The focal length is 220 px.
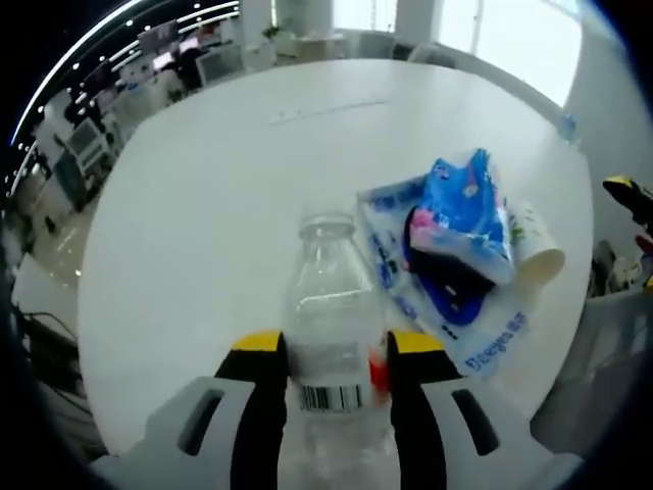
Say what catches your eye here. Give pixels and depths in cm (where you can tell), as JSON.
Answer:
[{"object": "paper cup", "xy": [538, 247]}, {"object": "blue-and-white plastic bag", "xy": [480, 332], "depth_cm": 14.8}, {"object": "clear plastic bottle", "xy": [329, 306]}, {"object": "round white table", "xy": [204, 204], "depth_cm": 23.6}]

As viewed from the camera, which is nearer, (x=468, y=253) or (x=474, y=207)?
(x=468, y=253)

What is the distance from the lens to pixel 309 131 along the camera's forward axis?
1.075ft

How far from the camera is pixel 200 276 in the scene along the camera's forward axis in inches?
7.21

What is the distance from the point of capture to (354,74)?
589 mm

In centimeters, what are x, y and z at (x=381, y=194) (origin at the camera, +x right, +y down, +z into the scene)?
(4.8, -4.7, 21.8)

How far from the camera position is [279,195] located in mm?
242

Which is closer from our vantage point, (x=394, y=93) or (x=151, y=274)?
(x=151, y=274)

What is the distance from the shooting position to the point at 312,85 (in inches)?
19.50

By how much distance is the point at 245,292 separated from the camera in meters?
0.176

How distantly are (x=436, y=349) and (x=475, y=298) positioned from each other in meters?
0.121

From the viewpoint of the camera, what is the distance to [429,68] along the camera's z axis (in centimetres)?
84.8

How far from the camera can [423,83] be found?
1.933 ft

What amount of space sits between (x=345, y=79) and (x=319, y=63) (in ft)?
1.144

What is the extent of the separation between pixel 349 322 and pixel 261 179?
8.97 inches

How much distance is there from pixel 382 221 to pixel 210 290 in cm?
17.8

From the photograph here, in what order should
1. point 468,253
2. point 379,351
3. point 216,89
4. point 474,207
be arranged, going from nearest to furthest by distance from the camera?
point 379,351, point 468,253, point 474,207, point 216,89

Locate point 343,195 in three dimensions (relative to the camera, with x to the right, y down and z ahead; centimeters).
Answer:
(1.0, -5.0, 24.1)
